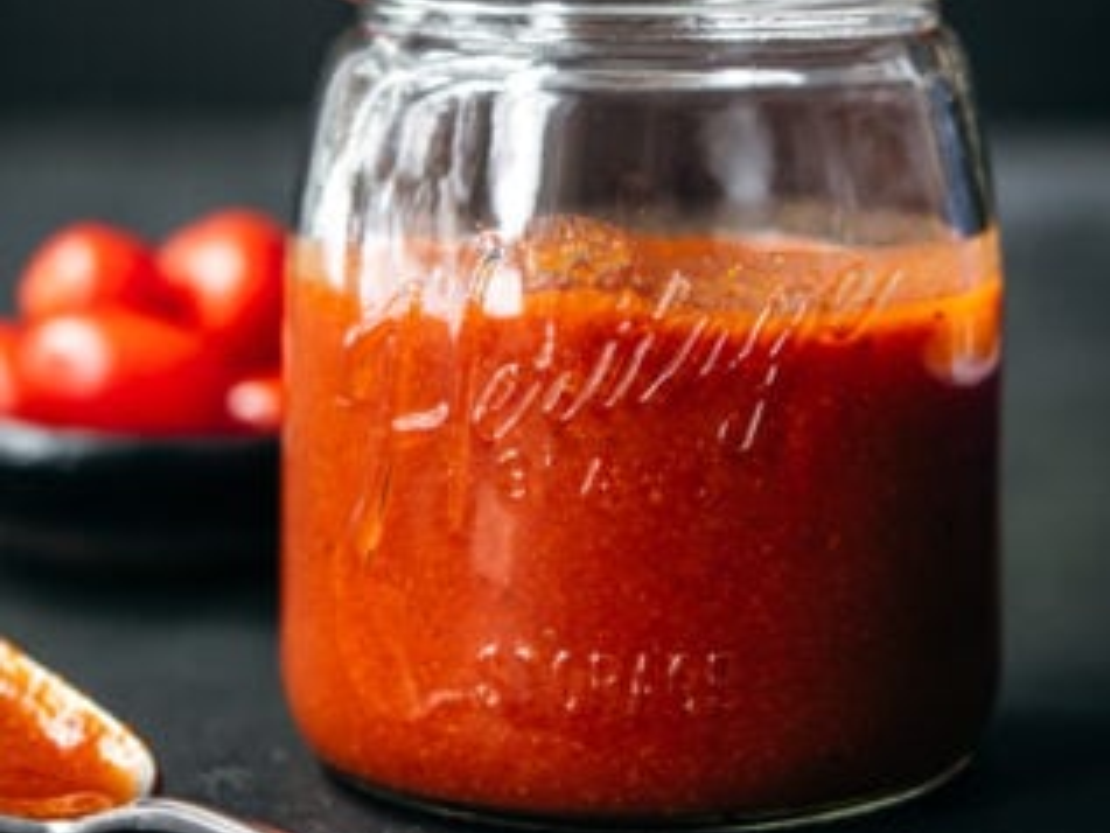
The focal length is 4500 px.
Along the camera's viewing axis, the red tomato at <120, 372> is 27.3 inches out.
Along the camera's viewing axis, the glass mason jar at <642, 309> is 20.9 inches out.
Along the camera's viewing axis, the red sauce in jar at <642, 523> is 20.8 inches out.
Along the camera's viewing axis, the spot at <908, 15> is 21.9 inches out.
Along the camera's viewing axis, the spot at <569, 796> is 21.0 inches out.
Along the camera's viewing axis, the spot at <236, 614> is 25.9 inches out.
